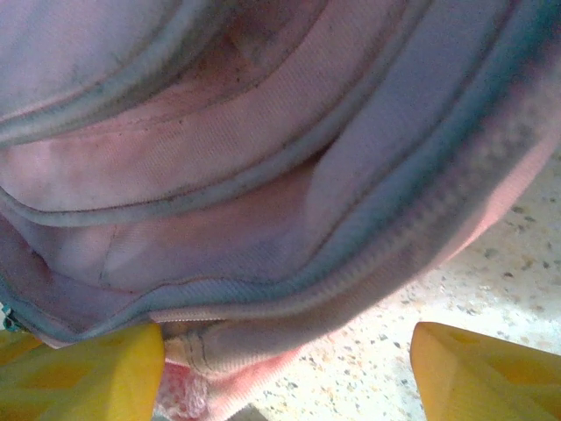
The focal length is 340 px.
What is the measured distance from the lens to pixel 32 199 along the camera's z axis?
0.14 metres

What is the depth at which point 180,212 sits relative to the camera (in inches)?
4.29

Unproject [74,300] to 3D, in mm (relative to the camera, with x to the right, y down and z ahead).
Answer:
(-80, 33, 131)

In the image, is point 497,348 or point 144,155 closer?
point 497,348

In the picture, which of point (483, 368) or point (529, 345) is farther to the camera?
point (529, 345)

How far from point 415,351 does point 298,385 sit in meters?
0.09

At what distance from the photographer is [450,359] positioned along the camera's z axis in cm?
7.2

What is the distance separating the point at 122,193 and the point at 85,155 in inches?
0.88

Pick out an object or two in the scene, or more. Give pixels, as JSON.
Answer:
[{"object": "bag", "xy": [264, 132]}]

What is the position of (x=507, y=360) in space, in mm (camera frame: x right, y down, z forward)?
(47, 30, 70)

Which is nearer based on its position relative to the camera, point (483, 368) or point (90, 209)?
point (483, 368)

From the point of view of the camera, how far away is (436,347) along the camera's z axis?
0.259 ft

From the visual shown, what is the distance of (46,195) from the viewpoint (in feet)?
0.45

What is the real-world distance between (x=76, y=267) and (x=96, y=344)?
69 millimetres

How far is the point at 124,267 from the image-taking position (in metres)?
0.12

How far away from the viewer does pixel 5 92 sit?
0.12m

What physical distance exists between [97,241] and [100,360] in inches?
2.73

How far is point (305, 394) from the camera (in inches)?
6.35
